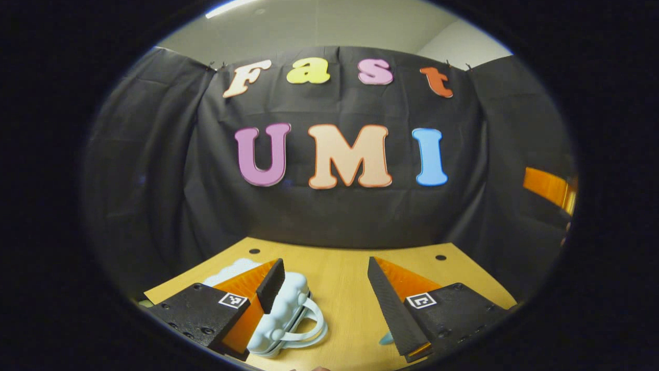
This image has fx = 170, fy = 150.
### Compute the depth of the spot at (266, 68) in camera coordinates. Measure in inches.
27.5 in

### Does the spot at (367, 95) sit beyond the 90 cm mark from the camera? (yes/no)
No

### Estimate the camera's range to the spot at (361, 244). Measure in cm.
74.3 cm

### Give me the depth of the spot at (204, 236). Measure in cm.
78.5 cm

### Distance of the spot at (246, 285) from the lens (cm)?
8.5 cm

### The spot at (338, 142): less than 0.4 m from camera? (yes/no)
No

